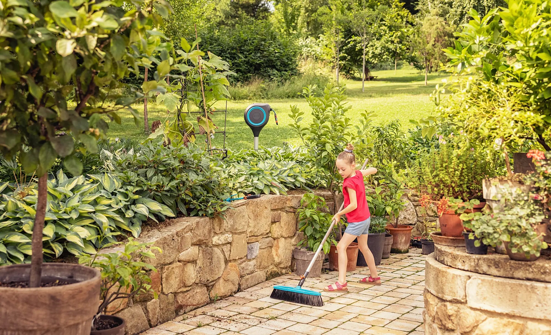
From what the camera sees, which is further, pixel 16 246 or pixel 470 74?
pixel 470 74

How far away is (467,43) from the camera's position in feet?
10.7

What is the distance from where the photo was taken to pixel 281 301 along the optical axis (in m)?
4.44

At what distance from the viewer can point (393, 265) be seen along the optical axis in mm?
5773

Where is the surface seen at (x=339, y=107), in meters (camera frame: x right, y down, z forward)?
(0.65, -0.61, 5.31)

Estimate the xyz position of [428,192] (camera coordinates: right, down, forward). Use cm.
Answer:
(99, 16, 336)

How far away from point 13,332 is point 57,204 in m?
1.47

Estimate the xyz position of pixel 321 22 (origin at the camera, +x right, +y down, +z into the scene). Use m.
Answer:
(2.61, -8.31, 29.77)

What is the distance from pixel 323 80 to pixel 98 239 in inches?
647

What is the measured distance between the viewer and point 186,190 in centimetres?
423

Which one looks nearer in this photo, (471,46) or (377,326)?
(471,46)

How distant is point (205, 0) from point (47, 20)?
14.7 metres

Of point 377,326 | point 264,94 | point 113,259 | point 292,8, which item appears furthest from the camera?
point 292,8

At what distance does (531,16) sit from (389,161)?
3.63 meters

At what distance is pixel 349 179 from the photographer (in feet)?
15.9

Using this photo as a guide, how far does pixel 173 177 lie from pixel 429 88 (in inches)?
792

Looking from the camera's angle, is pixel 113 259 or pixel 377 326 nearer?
pixel 113 259

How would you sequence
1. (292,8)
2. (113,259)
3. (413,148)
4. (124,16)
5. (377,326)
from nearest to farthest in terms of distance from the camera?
(124,16), (113,259), (377,326), (413,148), (292,8)

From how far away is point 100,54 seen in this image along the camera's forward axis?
206cm

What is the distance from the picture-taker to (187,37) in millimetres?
15359

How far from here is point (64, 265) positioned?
2.54 m

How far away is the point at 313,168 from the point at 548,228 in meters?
2.71

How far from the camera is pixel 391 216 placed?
19.6 feet
